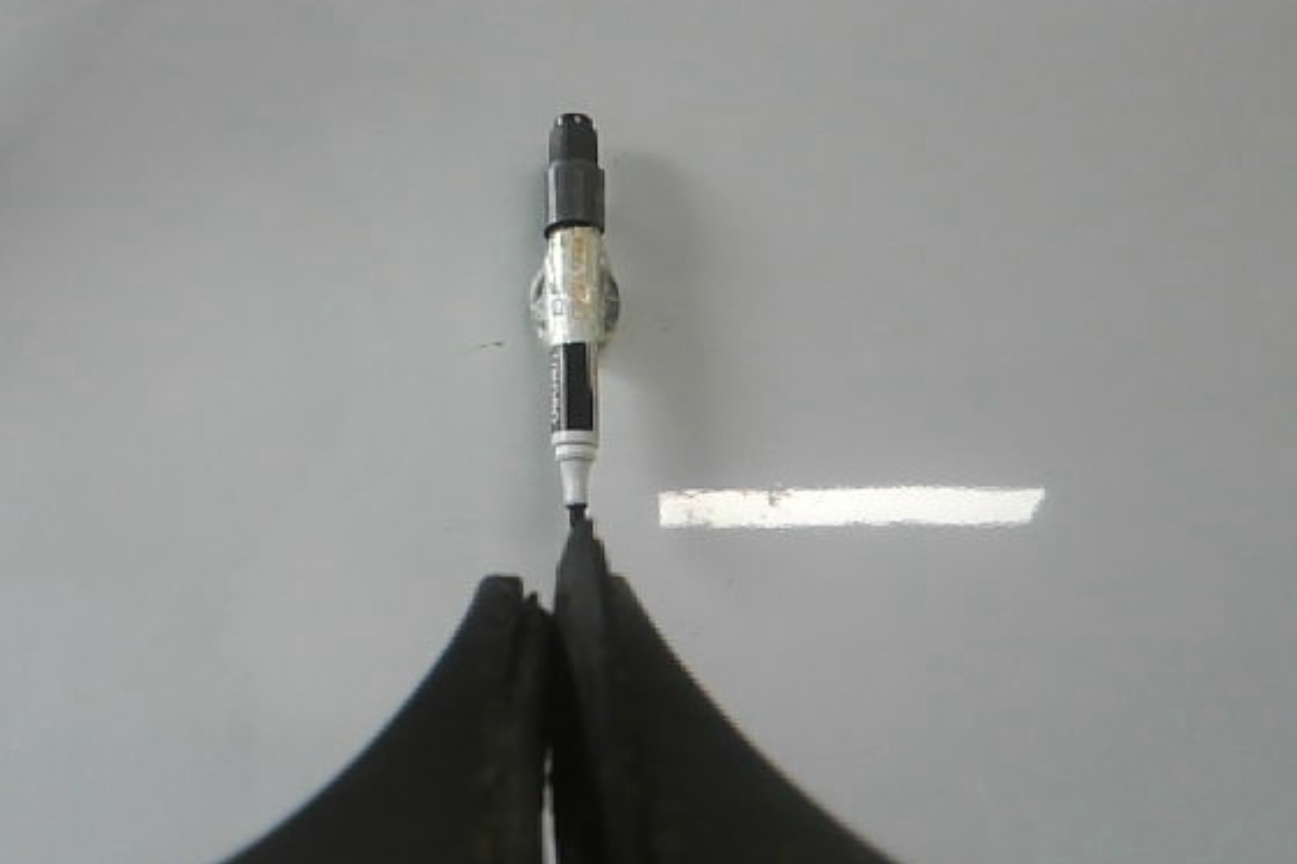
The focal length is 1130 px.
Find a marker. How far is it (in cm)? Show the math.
Pixel: (573, 293)
Opposite edges: (533, 319), (614, 319)
Span in pixels = 614 - 533 = 81 px
Real span ≈ 2.7 cm
Distance from the camera = focal length × real span / span in pixels = 1130 × 2.7 / 81 = 37.7 cm
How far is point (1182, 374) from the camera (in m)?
0.374
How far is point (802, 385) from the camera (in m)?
0.376
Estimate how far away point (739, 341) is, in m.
0.379
